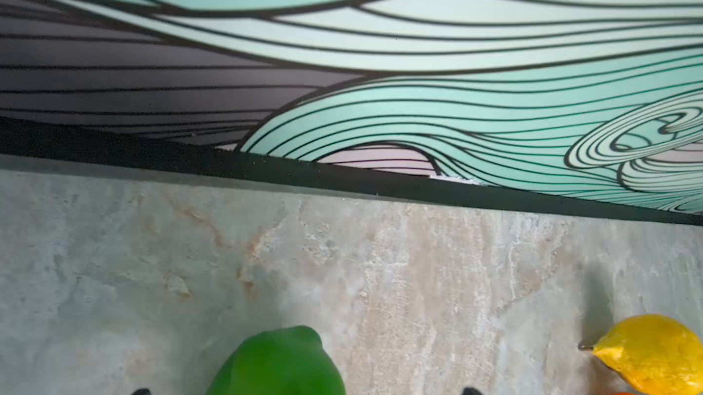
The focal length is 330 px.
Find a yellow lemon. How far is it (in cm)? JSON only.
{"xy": [651, 349], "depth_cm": 22.8}
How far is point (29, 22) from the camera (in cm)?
10.5
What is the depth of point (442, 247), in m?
0.215
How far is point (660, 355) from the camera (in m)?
0.225
